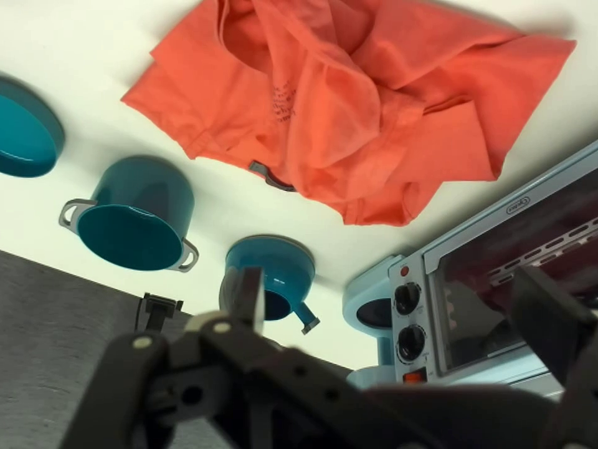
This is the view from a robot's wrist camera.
Prompt: Depth-wise, which is further back, the shirt at pixel (342, 106) or point (436, 196)?
Response: point (436, 196)

Prompt: Distance, the dark strip at pixel (271, 177) to point (422, 22)?
Response: 0.222 m

Prompt: how far is it the shirt at pixel (342, 106) to point (436, 196)
Response: 0.204 m

Prompt: How do point (68, 343) and the dark strip at pixel (271, 177) compare, which is closer to the camera?
Response: the dark strip at pixel (271, 177)

Prompt: What's the distance from my viewpoint to point (4, 62)?
Response: 0.432 m

